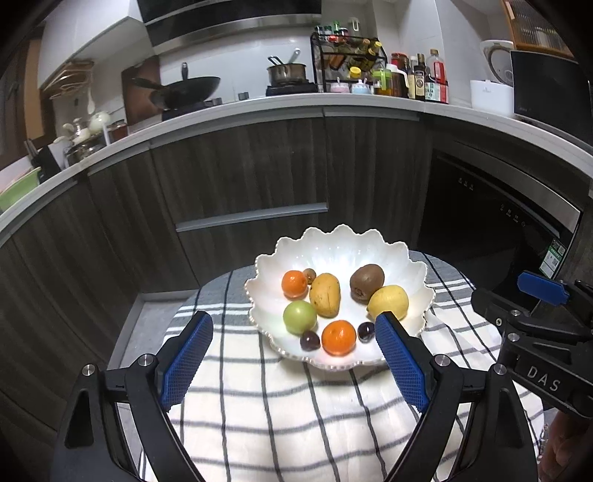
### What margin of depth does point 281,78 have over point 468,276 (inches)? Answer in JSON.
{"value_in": 5.3}

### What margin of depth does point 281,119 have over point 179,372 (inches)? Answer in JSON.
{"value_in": 21.7}

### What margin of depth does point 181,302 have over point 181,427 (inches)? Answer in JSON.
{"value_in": 32.8}

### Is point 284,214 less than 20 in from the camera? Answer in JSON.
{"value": false}

